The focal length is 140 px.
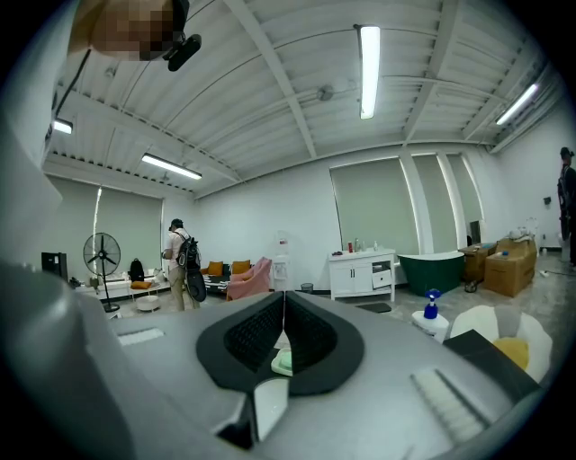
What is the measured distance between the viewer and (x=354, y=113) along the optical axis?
153.3cm

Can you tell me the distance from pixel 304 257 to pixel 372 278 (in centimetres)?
121.5

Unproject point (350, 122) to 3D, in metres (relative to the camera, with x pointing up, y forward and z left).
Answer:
(1.661, 1.723, -1.043)

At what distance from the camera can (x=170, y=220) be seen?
10.129 ft

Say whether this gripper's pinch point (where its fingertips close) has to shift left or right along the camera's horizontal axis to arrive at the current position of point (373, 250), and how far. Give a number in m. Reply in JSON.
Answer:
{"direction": "right", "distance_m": 1.492}

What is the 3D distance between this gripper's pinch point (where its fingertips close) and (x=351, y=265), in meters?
2.011

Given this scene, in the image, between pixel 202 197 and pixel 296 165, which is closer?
pixel 296 165

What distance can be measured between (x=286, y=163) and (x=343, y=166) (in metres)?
1.142

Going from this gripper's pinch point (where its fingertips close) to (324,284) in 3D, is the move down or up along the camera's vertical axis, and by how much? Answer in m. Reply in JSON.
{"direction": "down", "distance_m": 0.995}

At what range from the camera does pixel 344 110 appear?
148.4 cm

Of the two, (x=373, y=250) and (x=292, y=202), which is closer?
(x=373, y=250)

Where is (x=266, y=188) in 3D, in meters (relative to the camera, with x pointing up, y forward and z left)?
(0.871, 2.956, 0.398)

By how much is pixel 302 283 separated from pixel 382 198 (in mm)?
2193

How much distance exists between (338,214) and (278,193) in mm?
1299

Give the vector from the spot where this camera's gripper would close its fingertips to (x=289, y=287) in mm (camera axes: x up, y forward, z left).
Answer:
(-1004, 2139, -87)

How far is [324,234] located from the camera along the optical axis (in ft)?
7.968

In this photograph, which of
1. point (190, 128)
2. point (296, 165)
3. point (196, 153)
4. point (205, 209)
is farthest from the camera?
point (205, 209)

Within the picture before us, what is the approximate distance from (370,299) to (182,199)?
196.66 inches

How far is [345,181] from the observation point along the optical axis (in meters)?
2.442

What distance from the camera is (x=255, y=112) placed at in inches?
57.46

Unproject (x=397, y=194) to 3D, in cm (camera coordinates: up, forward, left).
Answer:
(61.0, 208.1, -209.8)

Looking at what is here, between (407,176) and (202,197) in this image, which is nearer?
(407,176)

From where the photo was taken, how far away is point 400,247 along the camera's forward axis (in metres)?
2.001

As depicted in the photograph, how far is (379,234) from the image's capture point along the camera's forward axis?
215.4 cm

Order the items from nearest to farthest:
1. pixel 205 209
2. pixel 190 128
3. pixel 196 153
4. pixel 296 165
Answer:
pixel 190 128, pixel 196 153, pixel 296 165, pixel 205 209

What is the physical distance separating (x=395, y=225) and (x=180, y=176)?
4712 millimetres

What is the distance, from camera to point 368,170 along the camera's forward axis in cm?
229.9
